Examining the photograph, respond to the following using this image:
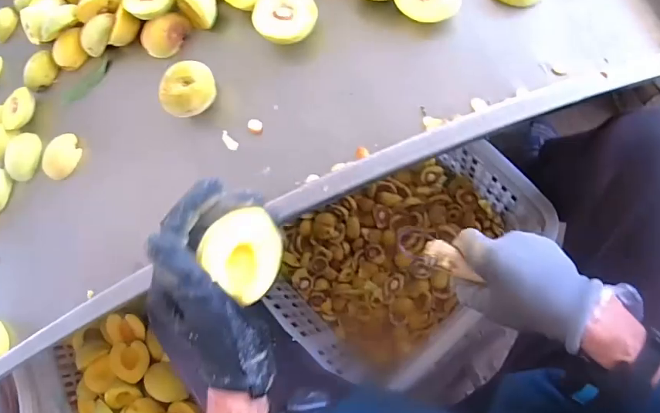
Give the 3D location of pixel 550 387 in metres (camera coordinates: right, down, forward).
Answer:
(0.197, 0.156, 0.370)

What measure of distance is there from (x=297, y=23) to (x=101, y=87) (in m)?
0.287

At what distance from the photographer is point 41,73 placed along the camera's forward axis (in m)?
0.590

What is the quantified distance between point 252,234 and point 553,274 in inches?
8.70

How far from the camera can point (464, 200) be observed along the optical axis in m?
0.725

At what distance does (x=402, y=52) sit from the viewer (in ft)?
1.594

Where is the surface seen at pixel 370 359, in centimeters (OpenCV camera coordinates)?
(6.3, 23.7, 71.1)

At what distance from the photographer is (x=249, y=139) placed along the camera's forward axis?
50.4cm

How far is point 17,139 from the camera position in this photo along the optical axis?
57.1 cm

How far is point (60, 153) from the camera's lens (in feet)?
1.814

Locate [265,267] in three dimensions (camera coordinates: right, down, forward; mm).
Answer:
(-47, 43, 339)

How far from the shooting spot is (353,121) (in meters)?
0.479

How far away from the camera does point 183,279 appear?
283 mm

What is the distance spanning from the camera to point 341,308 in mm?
757
